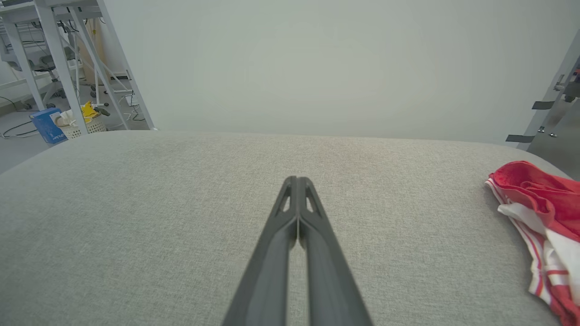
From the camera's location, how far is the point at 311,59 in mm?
575

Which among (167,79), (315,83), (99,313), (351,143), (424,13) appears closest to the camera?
(99,313)

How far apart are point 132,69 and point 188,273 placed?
78.8 centimetres

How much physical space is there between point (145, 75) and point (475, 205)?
35.93 inches

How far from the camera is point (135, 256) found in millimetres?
236

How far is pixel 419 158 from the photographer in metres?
0.37

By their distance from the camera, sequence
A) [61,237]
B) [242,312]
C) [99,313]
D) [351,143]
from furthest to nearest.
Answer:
[351,143], [61,237], [99,313], [242,312]

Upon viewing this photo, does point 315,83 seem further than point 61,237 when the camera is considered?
Yes

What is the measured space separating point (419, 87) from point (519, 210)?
41.5cm

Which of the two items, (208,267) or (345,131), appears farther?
(345,131)

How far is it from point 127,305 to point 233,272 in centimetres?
9.9

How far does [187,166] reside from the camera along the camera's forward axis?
369 millimetres

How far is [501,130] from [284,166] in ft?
2.00

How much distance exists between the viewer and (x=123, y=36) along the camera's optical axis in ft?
2.19

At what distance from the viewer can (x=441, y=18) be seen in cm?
46.9

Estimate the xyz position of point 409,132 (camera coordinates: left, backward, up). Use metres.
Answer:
(-0.338, -0.623, 0.085)

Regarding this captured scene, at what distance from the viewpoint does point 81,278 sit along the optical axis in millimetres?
220

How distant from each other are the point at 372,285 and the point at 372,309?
0.067 feet

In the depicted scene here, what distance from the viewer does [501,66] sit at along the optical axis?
1.601 ft

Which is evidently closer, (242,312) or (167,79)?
(242,312)

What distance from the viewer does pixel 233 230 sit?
25.4cm

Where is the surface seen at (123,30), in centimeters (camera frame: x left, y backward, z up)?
(50.9, -65.8, 40.5)
